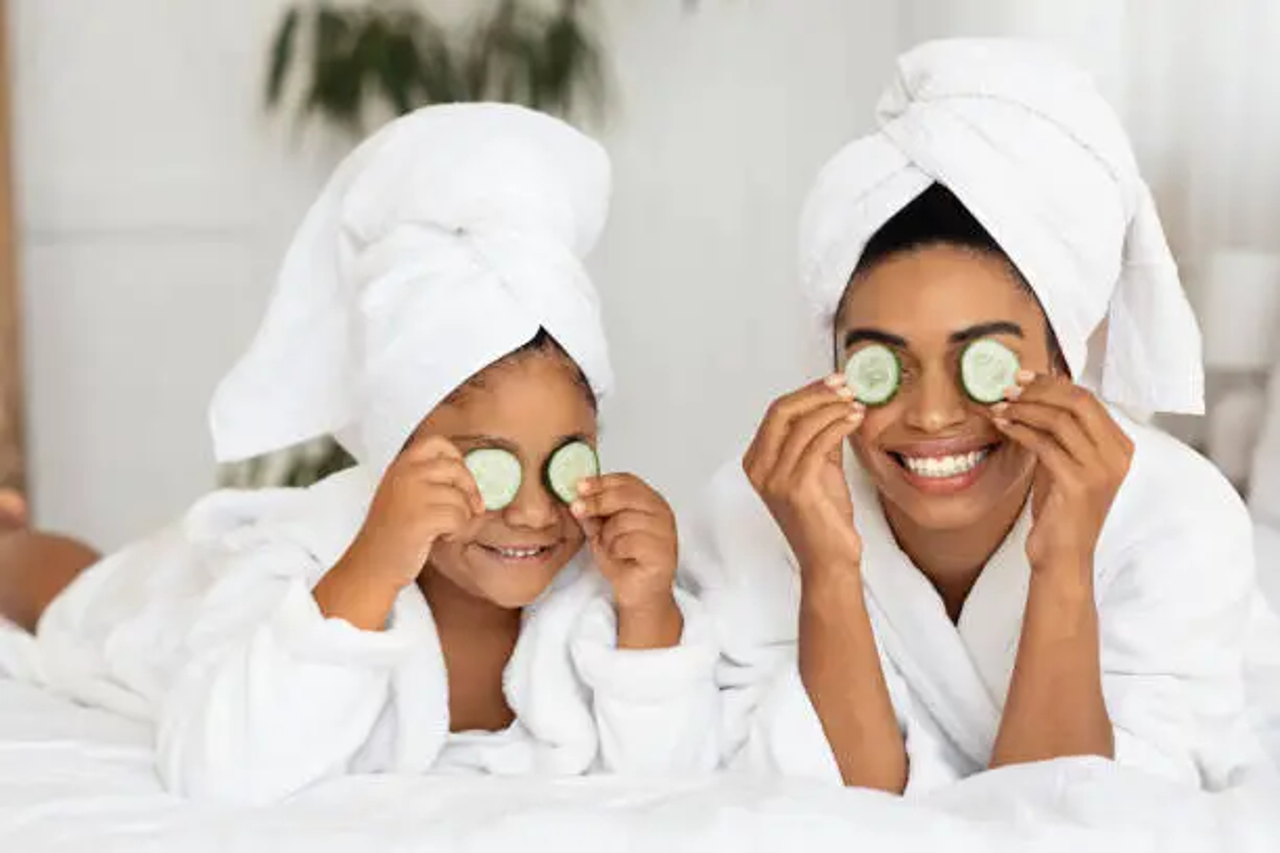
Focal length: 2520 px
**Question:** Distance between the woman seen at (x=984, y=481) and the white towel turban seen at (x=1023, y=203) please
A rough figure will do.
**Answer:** In the real scene, the woman seen at (x=984, y=481) and the white towel turban seen at (x=1023, y=203) are separated by 0.2 meters, point to point.

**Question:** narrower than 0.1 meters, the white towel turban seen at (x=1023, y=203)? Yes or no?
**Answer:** No

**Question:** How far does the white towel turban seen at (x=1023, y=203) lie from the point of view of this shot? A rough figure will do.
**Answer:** The camera sees the white towel turban seen at (x=1023, y=203) at a depth of 1.6 meters.

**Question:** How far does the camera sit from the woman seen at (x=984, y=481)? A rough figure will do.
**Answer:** Along the camera's viewing axis, the woman seen at (x=984, y=481) is 1.6 meters out.

